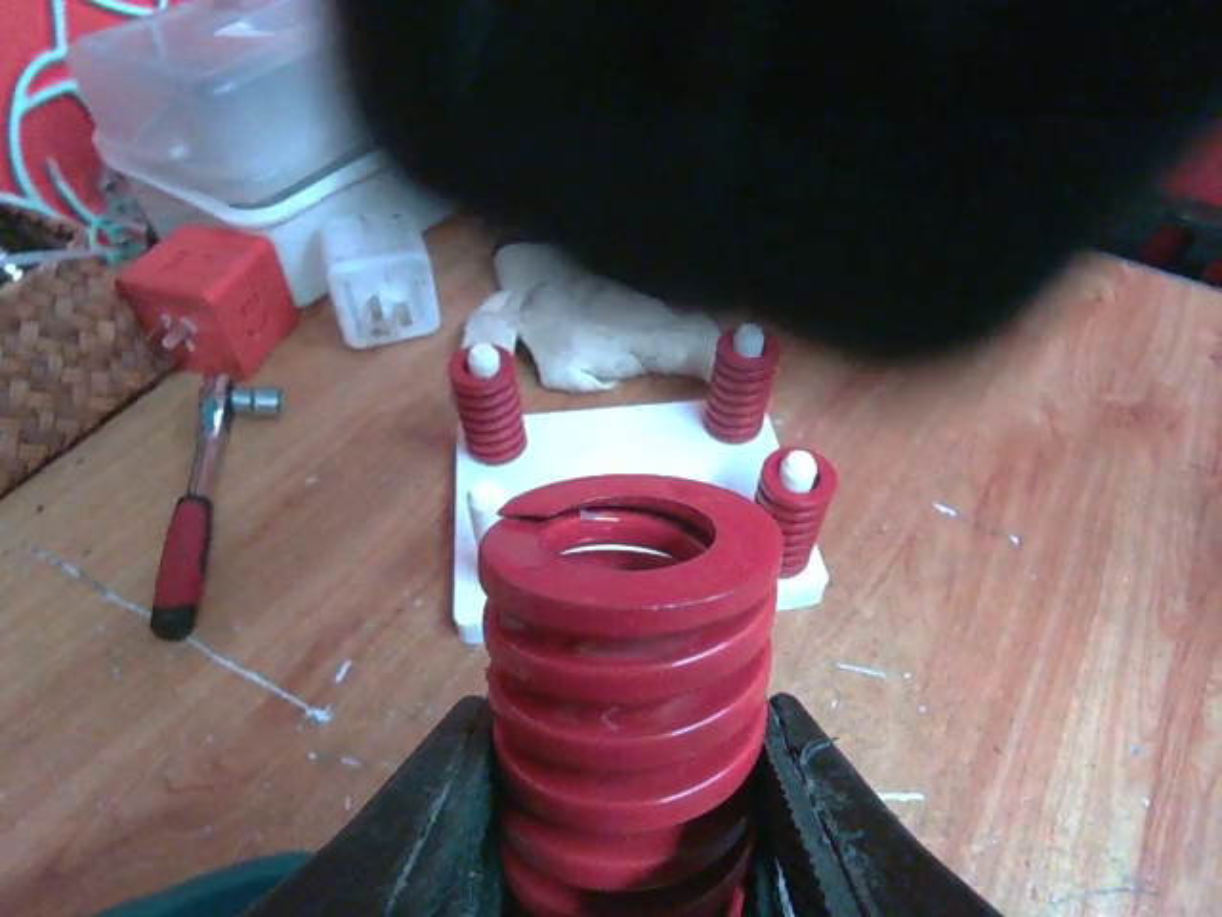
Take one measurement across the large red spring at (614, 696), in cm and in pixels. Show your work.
Physical span ≈ 2.6 cm
Edges: (489, 696), (766, 696)
Span in the image = 766 - 489 = 277 px
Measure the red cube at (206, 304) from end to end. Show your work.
Physical span ≈ 7.9 cm
Edges: (165, 344), (272, 243)
Span in the image = √((272 - 165)² + (344 - 243)²) = 147 px
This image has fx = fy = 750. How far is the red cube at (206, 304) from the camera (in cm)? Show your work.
Distance from the camera = focal length · physical span / span in the image = 750 · 7.9 / 147 = 40.3 cm
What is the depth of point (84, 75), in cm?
41.5
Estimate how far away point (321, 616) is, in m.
0.32
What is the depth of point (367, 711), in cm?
29.3
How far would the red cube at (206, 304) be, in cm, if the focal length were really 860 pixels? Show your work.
Distance from the camera = focal length · physical span / span in the image = 860 · 7.9 / 147 = 46.2 cm
